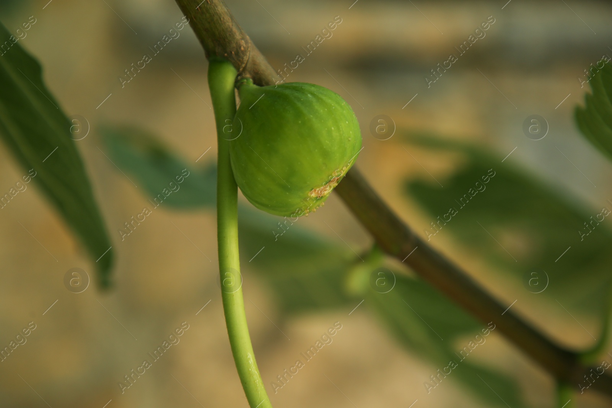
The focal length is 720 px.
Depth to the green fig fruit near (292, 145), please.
The depth is 18.4 centimetres.
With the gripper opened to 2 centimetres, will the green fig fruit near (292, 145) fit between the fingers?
nope
